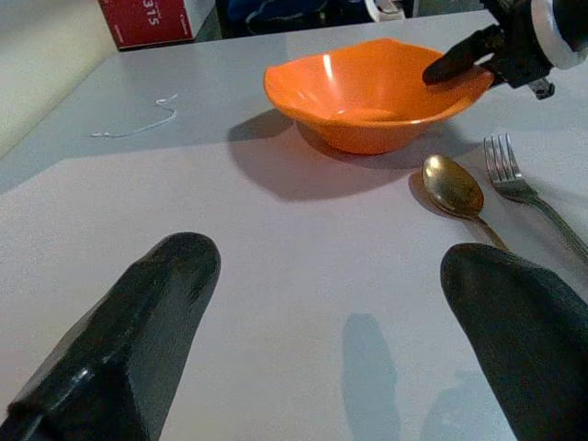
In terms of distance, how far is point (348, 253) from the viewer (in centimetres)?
25.5

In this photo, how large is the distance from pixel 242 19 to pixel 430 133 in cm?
61.8

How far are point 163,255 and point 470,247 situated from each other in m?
0.073

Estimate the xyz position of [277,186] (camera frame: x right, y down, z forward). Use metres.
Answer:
(-0.017, -0.028, 0.321)

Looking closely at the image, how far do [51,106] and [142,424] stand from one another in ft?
1.978

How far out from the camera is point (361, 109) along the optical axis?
40.5 centimetres

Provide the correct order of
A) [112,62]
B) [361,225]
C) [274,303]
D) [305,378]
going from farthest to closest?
[112,62]
[361,225]
[274,303]
[305,378]

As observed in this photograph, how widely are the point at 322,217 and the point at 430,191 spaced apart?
83mm

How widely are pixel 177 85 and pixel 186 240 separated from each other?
502 mm

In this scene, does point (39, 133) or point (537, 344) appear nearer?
point (537, 344)

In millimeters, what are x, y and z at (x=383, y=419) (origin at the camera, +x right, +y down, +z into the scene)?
(40, 93, 173)

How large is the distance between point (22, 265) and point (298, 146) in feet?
0.816

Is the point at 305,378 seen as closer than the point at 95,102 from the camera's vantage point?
Yes

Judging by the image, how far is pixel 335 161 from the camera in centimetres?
34.3

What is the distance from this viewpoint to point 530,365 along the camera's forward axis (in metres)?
0.069

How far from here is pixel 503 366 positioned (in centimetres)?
7.8

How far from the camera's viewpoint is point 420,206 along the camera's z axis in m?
0.283

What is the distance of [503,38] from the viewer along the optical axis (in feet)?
0.919

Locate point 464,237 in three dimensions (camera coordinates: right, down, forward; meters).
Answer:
(0.114, 0.012, 0.255)

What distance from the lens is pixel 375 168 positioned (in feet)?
1.073

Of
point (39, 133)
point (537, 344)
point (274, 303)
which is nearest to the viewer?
point (537, 344)

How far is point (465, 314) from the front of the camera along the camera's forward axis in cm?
9.3

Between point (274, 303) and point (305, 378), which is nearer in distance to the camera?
point (305, 378)
